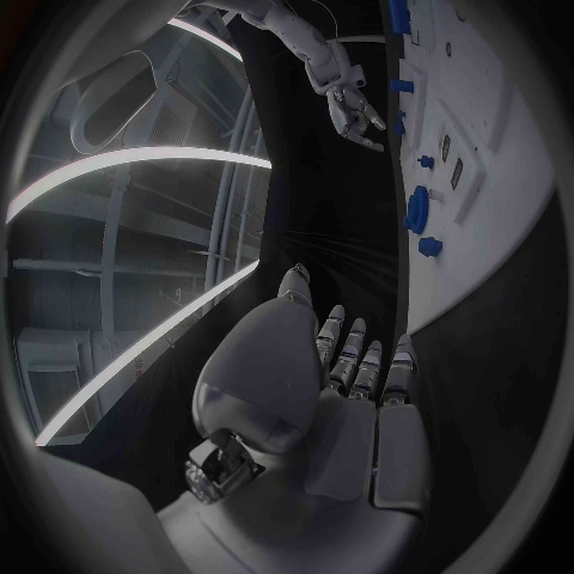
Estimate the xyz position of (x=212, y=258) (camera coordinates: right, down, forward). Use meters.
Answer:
(-1.140, -0.355, 2.243)

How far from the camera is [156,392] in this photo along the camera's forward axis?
515mm

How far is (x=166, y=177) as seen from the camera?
1.66 m

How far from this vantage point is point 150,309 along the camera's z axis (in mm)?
1817

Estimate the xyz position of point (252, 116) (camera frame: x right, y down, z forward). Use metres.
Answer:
(-0.640, -2.394, 2.206)

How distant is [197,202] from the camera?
7.076ft

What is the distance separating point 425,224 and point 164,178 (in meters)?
2.62

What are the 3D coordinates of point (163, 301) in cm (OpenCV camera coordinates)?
(-184.6, 15.1, 197.1)

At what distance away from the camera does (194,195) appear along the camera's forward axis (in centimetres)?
208.3

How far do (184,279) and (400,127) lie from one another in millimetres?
2704

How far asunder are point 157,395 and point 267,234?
4.533 ft

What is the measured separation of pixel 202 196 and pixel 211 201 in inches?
6.47

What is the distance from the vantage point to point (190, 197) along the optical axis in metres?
2.04

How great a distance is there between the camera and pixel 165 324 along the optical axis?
124.5 cm

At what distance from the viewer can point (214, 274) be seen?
234.3cm

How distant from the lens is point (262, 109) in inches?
39.94
